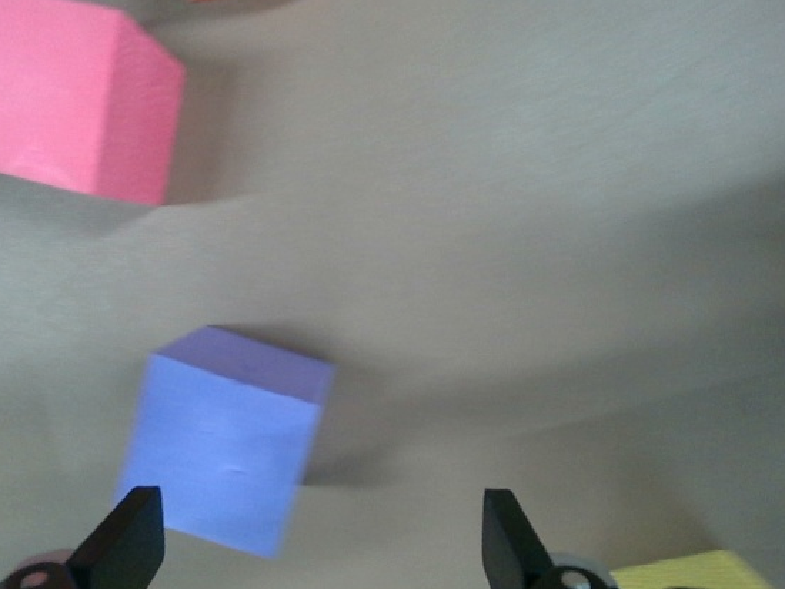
Projected onto the approach axis, the distance from the fingertips to the purple block at x=230, y=408 comes to 25 millimetres.
Counting only the direction the gripper points, the yellow block at x=718, y=572 is ahead of the jaw tips by 65 millimetres.
In the gripper's frame, the purple block at x=230, y=408 sits relative to its pointing line, up or down, at 27 millimetres up.
